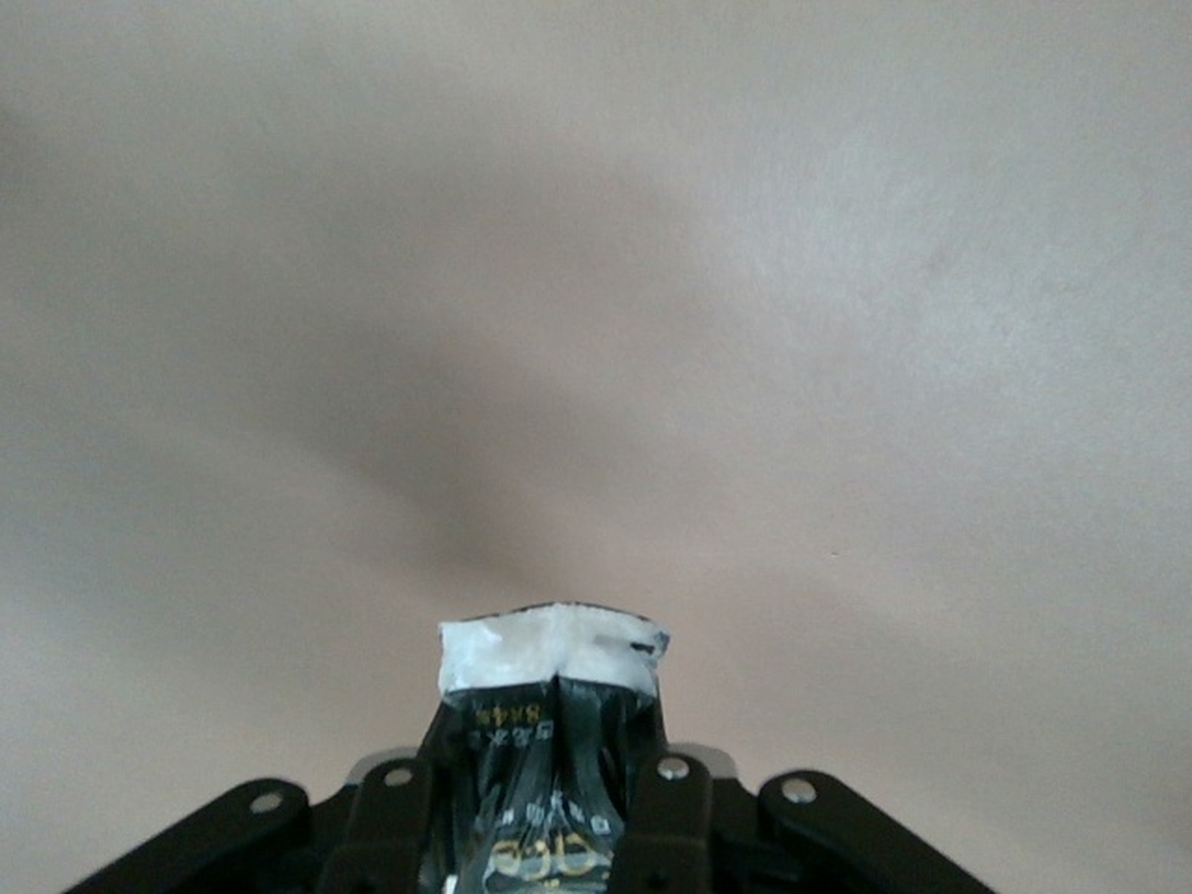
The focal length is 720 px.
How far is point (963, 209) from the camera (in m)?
0.235
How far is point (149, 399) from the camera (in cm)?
27.8
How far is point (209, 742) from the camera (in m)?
0.330
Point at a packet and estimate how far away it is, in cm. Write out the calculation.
Location: (548, 721)
Edges: (419, 748), (654, 748)
Apparent size = 654 − 419 = 235 px
Real size ≈ 4.2 cm
Distance = focal length × real size ÷ apparent size = 720 × 4.2 ÷ 235 = 12.9 cm
